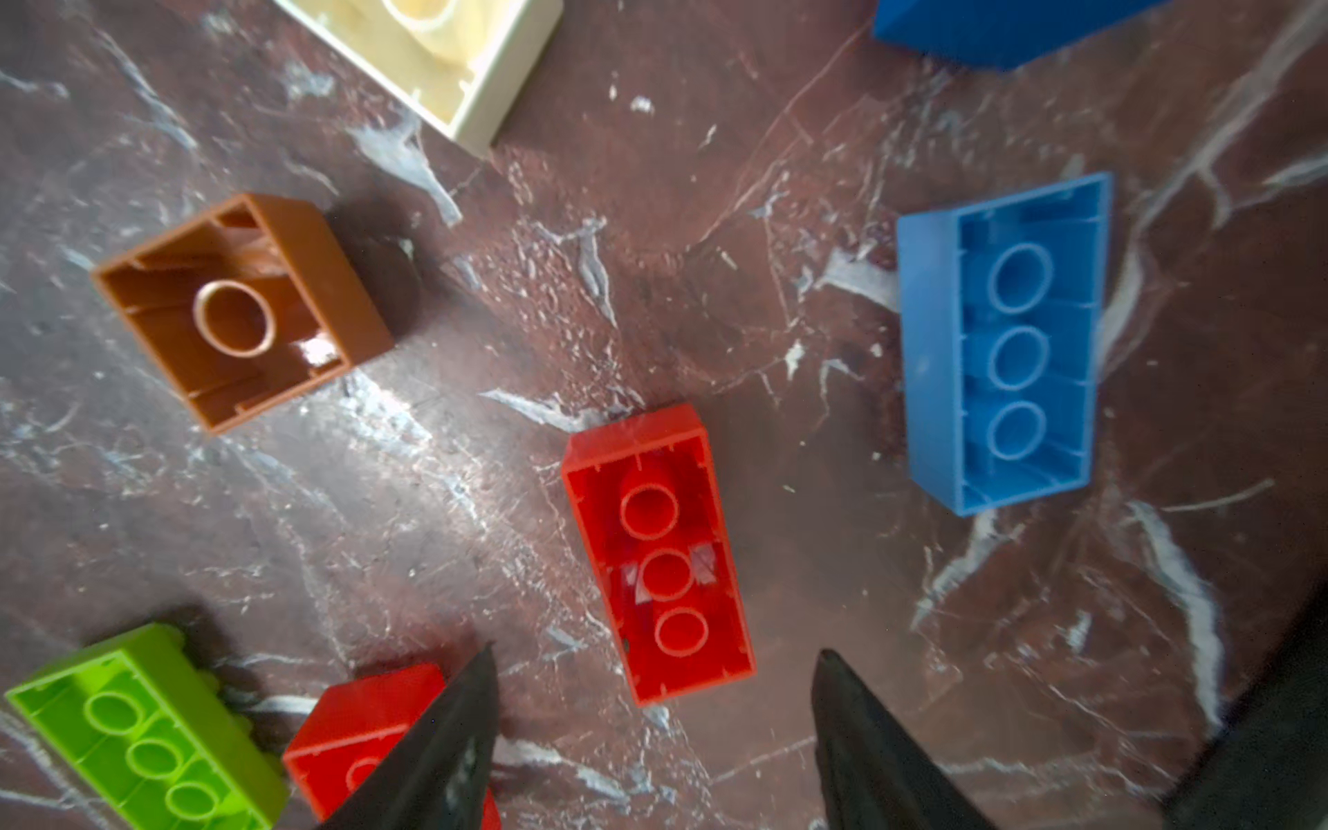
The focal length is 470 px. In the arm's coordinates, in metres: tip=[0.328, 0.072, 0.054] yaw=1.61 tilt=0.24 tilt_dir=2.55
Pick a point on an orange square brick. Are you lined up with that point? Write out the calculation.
Orange square brick: pixel (240, 309)
Going straight down, the gripper lands at: (643, 602)
Gap right in the image: about -0.078 m
Gap up in the image: about 0.067 m
Image right, in the arm's axes = (cos(yaw), sin(yaw)) = (cos(1.61), sin(1.61)) = (-0.039, 0.999)
Image up, in the arm's axes = (-sin(yaw), cos(yaw)) = (-0.999, -0.039)
Move = gap right * image right + gap up * image up = -0.078 * (-0.039, 0.999) + 0.067 * (-0.999, -0.039) = (-0.064, -0.081) m
Goal = tip + move = (0.328, 0.072) + (-0.064, -0.081) = (0.264, -0.009) m
Length of the move = sqrt((-0.064)^2 + (-0.081)^2) = 0.103 m
Lined up (within 0.02 m)? 0.103 >= 0.02, so no
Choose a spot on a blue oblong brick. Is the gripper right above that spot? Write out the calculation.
Blue oblong brick: pixel (1008, 344)
Going straight down, the gripper lands at: (643, 602)
Gap right in the image: about 0.082 m
Gap up in the image: about 0.060 m
Image right, in the arm's axes = (cos(yaw), sin(yaw)) = (cos(1.61), sin(1.61)) = (-0.039, 0.999)
Image up, in the arm's axes = (-sin(yaw), cos(yaw)) = (-0.999, -0.039)
Move = gap right * image right + gap up * image up = 0.082 * (-0.039, 0.999) + 0.060 * (-0.999, -0.039) = (-0.063, 0.080) m
Goal = tip + move = (0.328, 0.072) + (-0.063, 0.080) = (0.265, 0.152) m
Length of the move = sqrt((-0.063)^2 + 0.080^2) = 0.102 m
Lined up (within 0.02 m)? 0.102 >= 0.02, so no
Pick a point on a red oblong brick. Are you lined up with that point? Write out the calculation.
Red oblong brick: pixel (658, 555)
Going straight down, the gripper lands at: (643, 602)
Gap right in the image: about 0.004 m
Gap up in the image: about 0.015 m
Image right, in the arm's axes = (cos(yaw), sin(yaw)) = (cos(1.61), sin(1.61)) = (-0.039, 0.999)
Image up, in the arm's axes = (-sin(yaw), cos(yaw)) = (-0.999, -0.039)
Move = gap right * image right + gap up * image up = 0.004 * (-0.039, 0.999) + 0.015 * (-0.999, -0.039) = (-0.015, 0.003) m
Goal = tip + move = (0.328, 0.072) + (-0.015, 0.003) = (0.313, 0.075) m
Length of the move = sqrt((-0.015)^2 + 0.003^2) = 0.015 m
Lined up (within 0.02 m)? 0.015 < 0.02, so yes
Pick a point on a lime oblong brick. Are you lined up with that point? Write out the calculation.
Lime oblong brick: pixel (143, 741)
Going straight down, the gripper lands at: (643, 602)
Gap right in the image: about -0.132 m
Gap up in the image: about -0.040 m
Image right, in the arm's axes = (cos(yaw), sin(yaw)) = (cos(1.61), sin(1.61)) = (-0.039, 0.999)
Image up, in the arm's axes = (-sin(yaw), cos(yaw)) = (-0.999, -0.039)
Move = gap right * image right + gap up * image up = -0.132 * (-0.039, 0.999) + (-0.040) * (-0.999, -0.039) = (0.045, -0.130) m
Goal = tip + move = (0.328, 0.072) + (0.045, -0.130) = (0.373, -0.058) m
Length of the move = sqrt(0.045^2 + (-0.130)^2) = 0.138 m
Lined up (within 0.02 m)? 0.138 >= 0.02, so no
